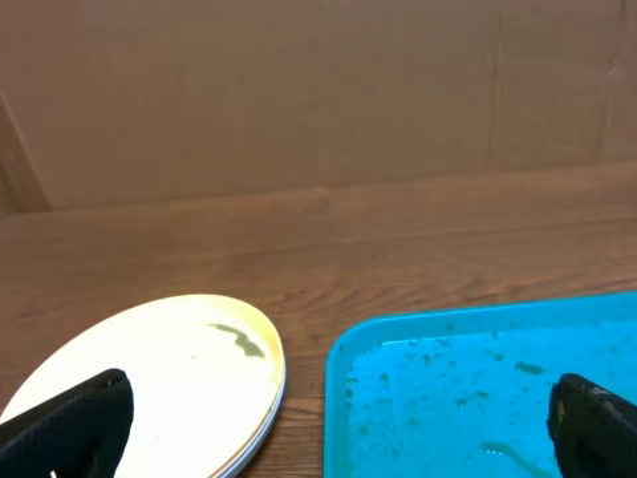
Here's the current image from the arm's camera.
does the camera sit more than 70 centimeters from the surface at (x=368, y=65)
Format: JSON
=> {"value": false}
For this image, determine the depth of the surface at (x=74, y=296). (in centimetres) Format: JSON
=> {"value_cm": 46.2}
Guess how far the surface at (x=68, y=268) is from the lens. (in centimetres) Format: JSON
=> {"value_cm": 51.6}
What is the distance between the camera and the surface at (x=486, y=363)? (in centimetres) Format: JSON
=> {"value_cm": 30.1}
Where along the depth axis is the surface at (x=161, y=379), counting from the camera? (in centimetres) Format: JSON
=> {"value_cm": 33.1}
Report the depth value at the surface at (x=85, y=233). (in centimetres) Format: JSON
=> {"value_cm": 59.3}
